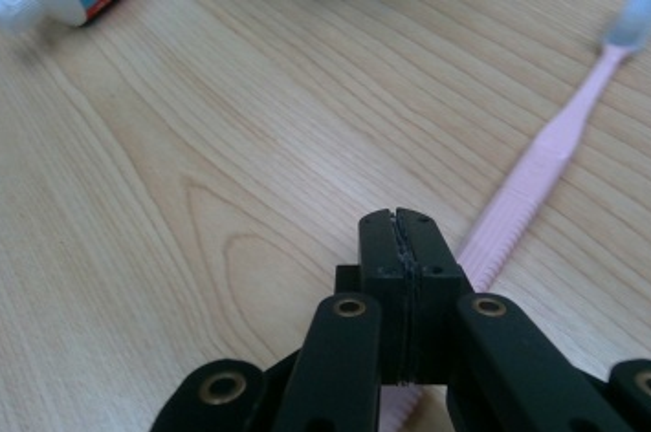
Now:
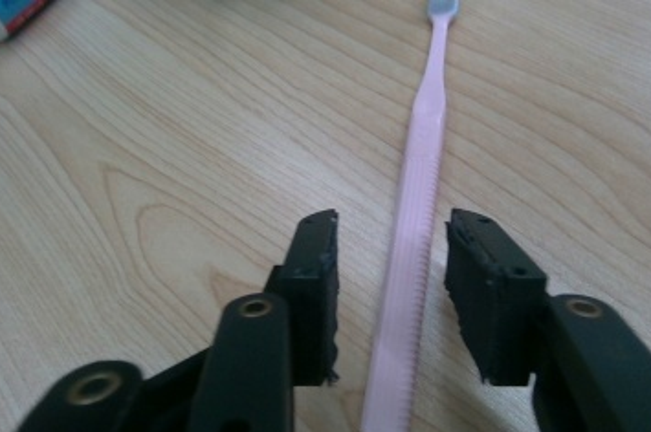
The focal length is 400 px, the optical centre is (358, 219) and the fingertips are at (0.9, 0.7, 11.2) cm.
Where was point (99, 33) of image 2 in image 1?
[184, 26]
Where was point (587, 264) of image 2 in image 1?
out of view
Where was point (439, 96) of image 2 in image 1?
[572, 132]
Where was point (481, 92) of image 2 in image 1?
[639, 137]
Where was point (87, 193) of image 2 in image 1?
[166, 210]
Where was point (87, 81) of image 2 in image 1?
[169, 79]
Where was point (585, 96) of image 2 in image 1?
out of view
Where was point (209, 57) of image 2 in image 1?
[309, 64]
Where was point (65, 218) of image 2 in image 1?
[141, 238]
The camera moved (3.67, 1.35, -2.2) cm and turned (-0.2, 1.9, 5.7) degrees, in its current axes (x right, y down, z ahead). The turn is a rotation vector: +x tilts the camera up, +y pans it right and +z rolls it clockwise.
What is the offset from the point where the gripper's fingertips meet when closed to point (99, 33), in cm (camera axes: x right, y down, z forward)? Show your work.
Match in image 1: (184, 26)
Lens distortion: small
Corrected for the turn = (184, 26) rotated by (0.2, -1.9, -5.7) degrees = (149, 40)
Disparity in x = 149 − 99 = 50 px
Pixels from centre = 149 − 358 = -209 px
Depth = (focal length × move right − pixels from centre × move ahead) ÷ disparity = (400 × 3.67 − (-209) × (-2.2)) ÷ 50 = (1468 − 459.8) ÷ 50 = 1008.2 ÷ 50 = 20.2 cm
Right of the camera ≈ -13.2 cm
Down from the camera ≈ -9.5 cm
Offset = (right, down, depth) − fingertips = (-13.2, -9.5, 20.2) − (0.9, 0.7, 11.2) = (-14.1, -10.2, 9.0) cm
Is that point where the fingertips would close? no
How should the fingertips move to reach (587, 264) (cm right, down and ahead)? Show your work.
Match in image 1: out of view, so can't triangulate
Estimated depth ≈ 11.9 cm
Right of the camera = (x − centre x) × depth ÷ focal length = (587 − 358) × 11.9 ÷ 400 = 6.8 cm
Down from the camera = (y − centre y) × depth ÷ focal length = (264 − 219) × 11.9 ÷ 400 = 1.3 cm
Offset = (right, down, depth) − fingertips = (6.8, 1.3, 11.9) − (0.9, 0.7, 11.2) = (5.9, 0.6, 0.7) cm
Is that point where the fingertips would close? no
